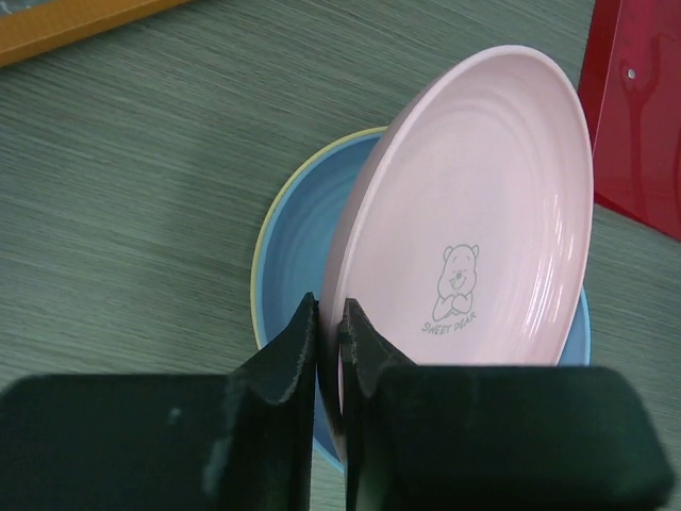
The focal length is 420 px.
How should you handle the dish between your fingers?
Keep a firm, steady grip on its rim so it doesn't slip or swing, and lower it gently.
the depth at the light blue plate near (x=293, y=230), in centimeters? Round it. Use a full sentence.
The light blue plate near (x=293, y=230) has a depth from the camera of 22 cm.
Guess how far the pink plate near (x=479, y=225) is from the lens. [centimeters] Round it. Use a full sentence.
Seen from the camera, the pink plate near (x=479, y=225) lies at a depth of 20 cm.
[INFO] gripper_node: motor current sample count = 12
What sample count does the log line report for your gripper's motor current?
12 samples
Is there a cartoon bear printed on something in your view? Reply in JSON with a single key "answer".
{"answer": "yes"}
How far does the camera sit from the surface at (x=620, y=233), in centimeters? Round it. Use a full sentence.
As far as I can tell, the surface at (x=620, y=233) is 31 cm from the camera.
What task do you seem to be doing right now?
I seem to be stacking one plate on another, or picking it up from there.
